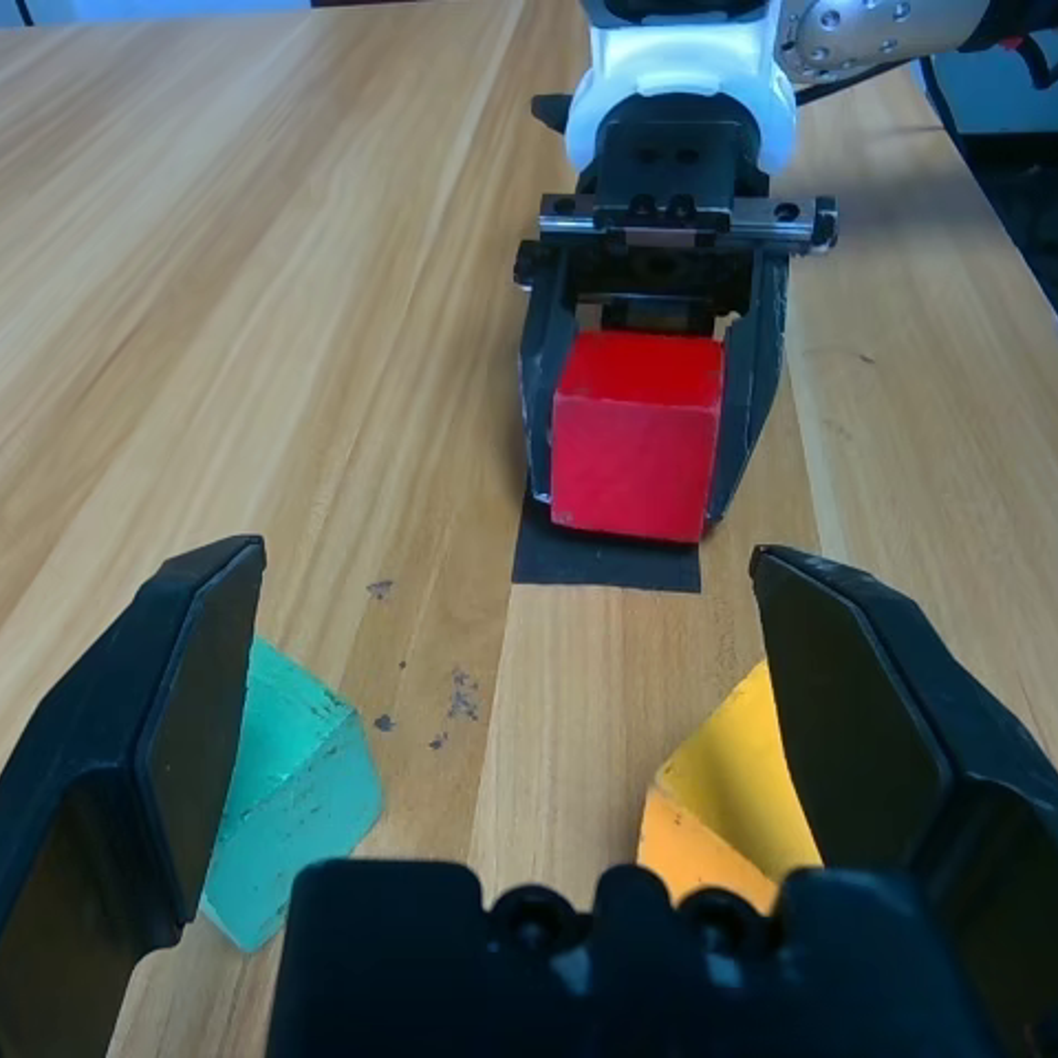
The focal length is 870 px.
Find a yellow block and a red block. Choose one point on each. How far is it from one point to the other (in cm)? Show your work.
Yellow block: at (724, 816), depth: about 13.7 cm
Red block: at (635, 419), depth: about 20.9 cm
Gap in the image plane: about 7.3 cm
Depth gap = 20.9 - 13.7 = 7.2 cm
Distance = sqrt(gap in the image plane^2 + depth gap^2) = sqrt(7.3^2 + 7.2^2) = 10.3 cm
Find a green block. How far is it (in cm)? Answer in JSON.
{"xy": [303, 799], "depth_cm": 15.7}
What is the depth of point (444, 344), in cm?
31.9
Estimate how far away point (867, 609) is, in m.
0.096
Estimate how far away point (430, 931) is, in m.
0.060
